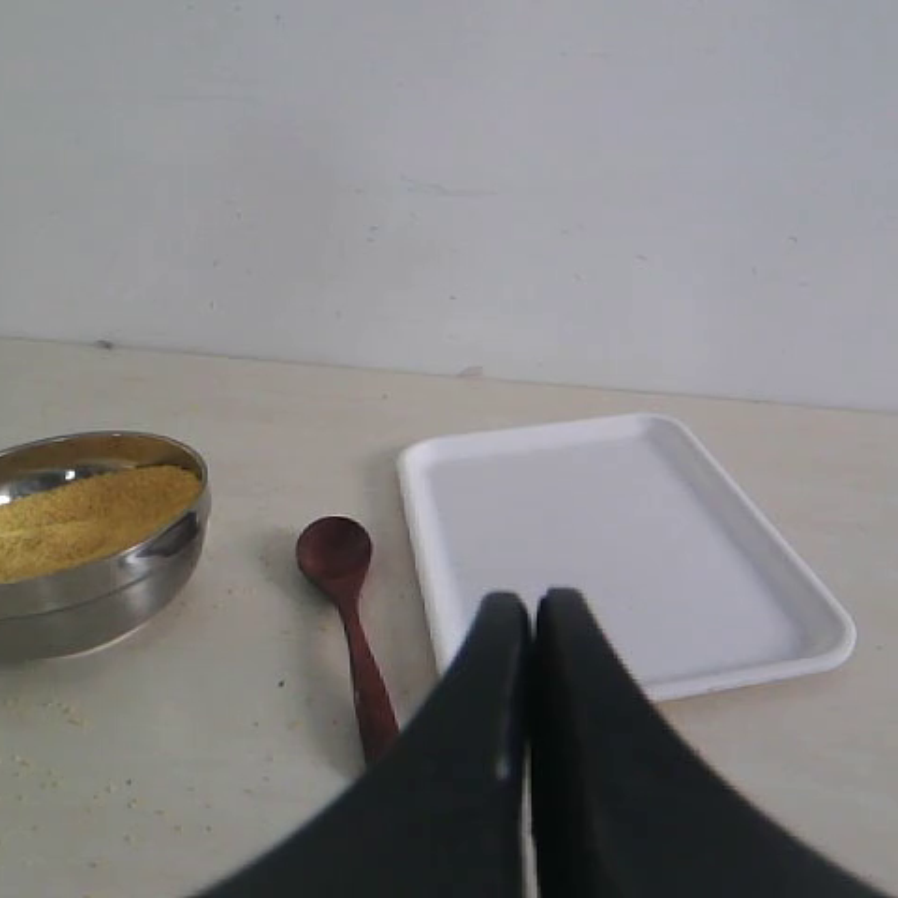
[request] Moving the tray at <620, 509> which way, left or right, would make it more off-centre in the picture?
[reply] Right
[request] Turn this picture through a full turn: is the bowl at <75, 608> then on the right or left of it?
[reply] Left
